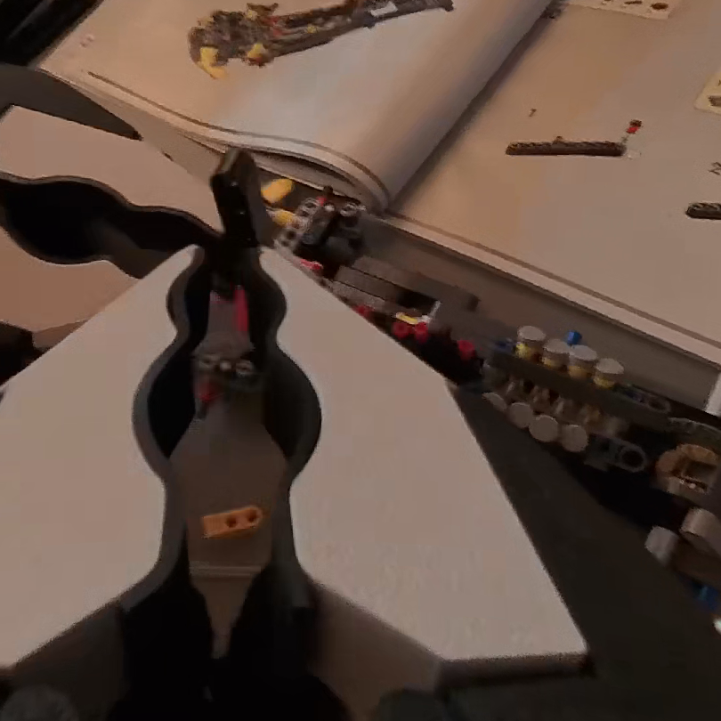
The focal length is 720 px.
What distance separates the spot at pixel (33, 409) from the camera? 3.4in
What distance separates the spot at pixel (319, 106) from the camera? 13.0in
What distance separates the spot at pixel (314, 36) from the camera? 14.7in
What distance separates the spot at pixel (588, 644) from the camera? 2.8in
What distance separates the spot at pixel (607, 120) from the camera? 12.8in
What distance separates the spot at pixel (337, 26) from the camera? 14.5in
